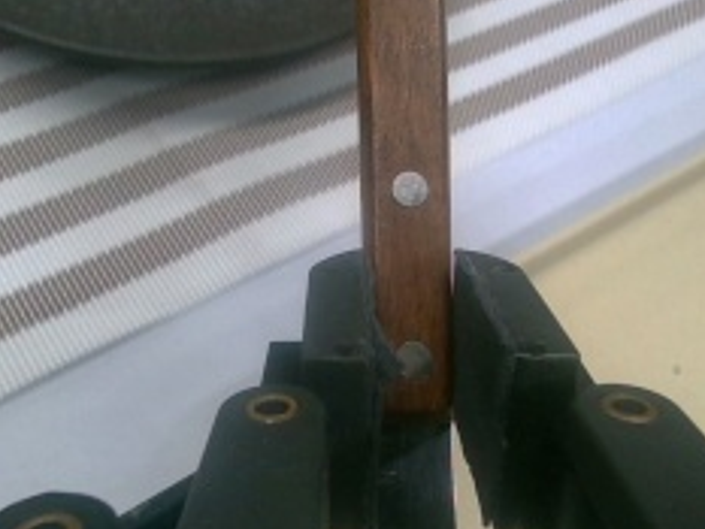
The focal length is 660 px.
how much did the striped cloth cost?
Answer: Can't tell from the photo.
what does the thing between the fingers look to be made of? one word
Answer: Wood
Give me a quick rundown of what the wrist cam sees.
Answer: A brown handle with two round metal rivets sits between the dark gripper fingers. Behind it is a striped woven cloth on a pale surface, with part of a dark rounded object at the top left. A plain yellowish-beige area shows on the right.
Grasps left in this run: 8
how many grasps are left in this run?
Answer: 8 grasps
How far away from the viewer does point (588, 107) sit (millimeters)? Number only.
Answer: 239
